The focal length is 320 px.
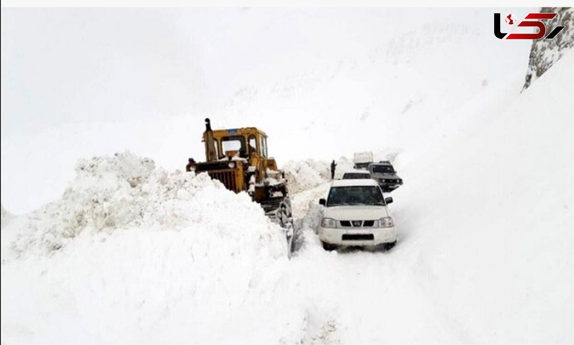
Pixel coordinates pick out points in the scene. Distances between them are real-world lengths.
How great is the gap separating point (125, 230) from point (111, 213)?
1.54ft

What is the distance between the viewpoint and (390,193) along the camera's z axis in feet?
54.1

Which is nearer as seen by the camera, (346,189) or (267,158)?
(346,189)

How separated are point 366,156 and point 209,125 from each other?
54.9ft

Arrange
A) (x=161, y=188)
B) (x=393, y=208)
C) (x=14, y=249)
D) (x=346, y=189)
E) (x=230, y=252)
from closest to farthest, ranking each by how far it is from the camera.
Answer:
(x=14, y=249) → (x=230, y=252) → (x=161, y=188) → (x=346, y=189) → (x=393, y=208)

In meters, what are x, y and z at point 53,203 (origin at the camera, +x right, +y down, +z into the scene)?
(-4.59, 0.60, 6.37)

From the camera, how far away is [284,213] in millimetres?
9641

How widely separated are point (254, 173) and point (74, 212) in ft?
17.0

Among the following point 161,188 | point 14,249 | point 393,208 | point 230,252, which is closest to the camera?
point 14,249

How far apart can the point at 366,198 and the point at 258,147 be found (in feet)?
14.3

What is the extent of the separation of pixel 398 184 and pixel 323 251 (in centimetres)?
1253

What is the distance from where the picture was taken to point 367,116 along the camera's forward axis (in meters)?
49.0

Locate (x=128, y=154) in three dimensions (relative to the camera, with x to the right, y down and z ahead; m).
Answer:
(-3.94, -0.45, 8.06)

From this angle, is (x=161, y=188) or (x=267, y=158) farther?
(x=267, y=158)

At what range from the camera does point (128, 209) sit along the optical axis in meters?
6.09

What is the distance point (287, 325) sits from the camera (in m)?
4.61

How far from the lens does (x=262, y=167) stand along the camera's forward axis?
11.6 m

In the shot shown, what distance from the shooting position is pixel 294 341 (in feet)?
14.3

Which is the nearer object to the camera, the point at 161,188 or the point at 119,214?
the point at 119,214

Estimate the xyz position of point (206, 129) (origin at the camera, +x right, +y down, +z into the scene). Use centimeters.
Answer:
(-253, -136, 1025)

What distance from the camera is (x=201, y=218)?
6539 mm

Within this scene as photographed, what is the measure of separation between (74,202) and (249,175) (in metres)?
4.86

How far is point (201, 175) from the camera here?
26.1ft
